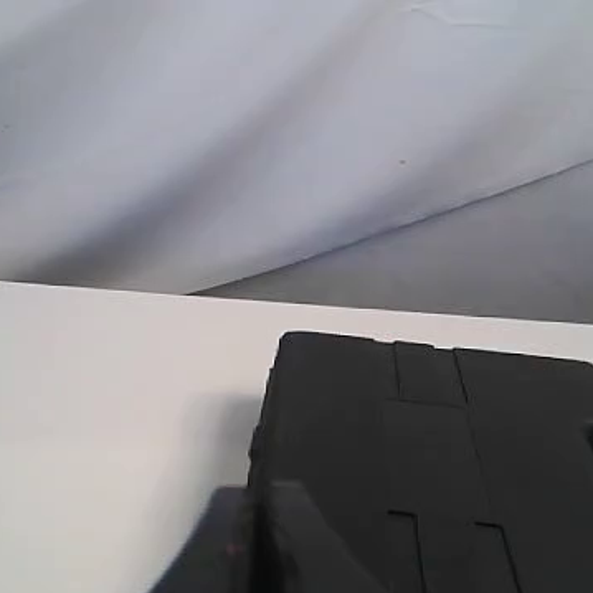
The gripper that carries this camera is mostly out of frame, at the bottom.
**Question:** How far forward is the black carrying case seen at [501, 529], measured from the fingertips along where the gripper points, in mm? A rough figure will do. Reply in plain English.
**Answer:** Looks like 210mm.

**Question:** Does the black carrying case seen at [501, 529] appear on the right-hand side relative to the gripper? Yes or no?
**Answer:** yes

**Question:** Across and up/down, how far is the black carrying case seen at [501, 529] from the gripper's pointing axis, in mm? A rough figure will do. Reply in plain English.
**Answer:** Move the gripper 109mm to the right and 125mm down.

